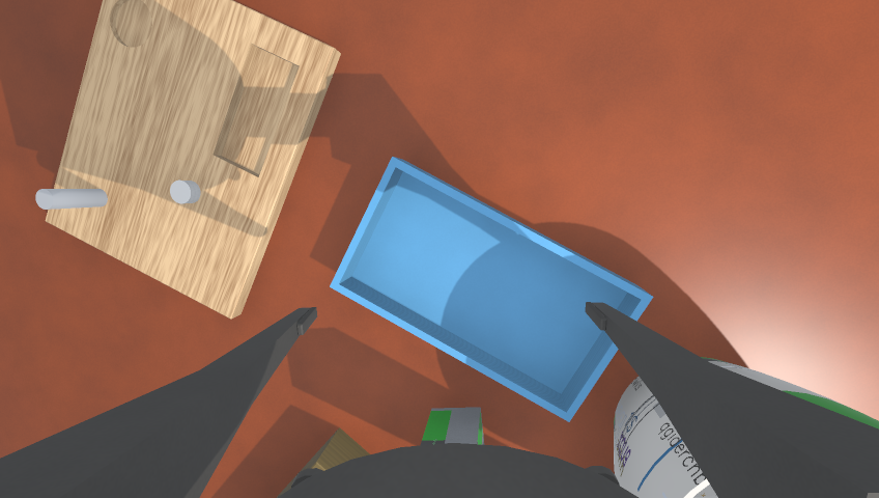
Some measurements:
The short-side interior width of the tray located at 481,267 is 6.2 cm.
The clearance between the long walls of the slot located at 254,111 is 2.7 cm.
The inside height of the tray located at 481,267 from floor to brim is 1.7 cm.
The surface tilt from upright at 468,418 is 0°.
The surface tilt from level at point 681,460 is 86°.
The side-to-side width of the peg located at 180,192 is 1.2 cm.
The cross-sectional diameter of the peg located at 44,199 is 1.0 cm.
